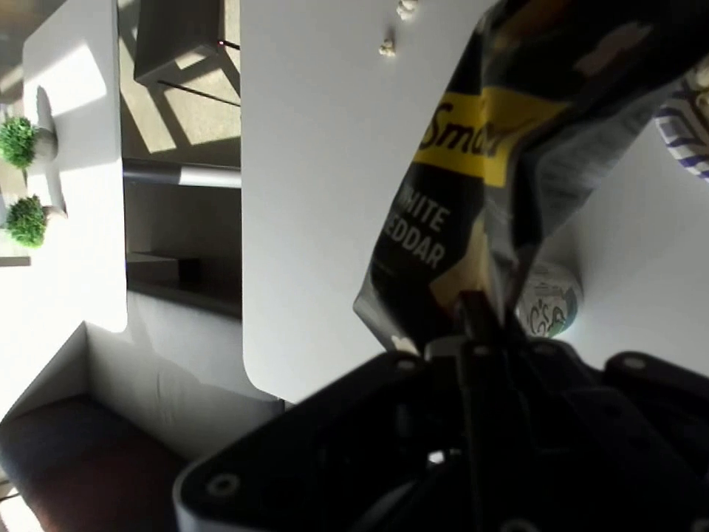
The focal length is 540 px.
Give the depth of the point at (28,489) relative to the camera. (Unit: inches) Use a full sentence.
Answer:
The range from the camera to the point at (28,489) is 63.6 inches.
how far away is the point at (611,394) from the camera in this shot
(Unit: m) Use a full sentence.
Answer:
The estimated depth of the point at (611,394) from the camera is 0.101 metres.
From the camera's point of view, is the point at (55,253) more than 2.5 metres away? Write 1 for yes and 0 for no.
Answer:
0
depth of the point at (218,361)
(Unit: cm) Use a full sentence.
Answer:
The distance between the lens and the point at (218,361) is 135.4 centimetres.
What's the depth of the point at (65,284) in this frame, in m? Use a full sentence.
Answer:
From where the picture was taken, the point at (65,284) is about 1.520 metres away.
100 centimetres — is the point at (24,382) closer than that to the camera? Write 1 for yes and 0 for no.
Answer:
0
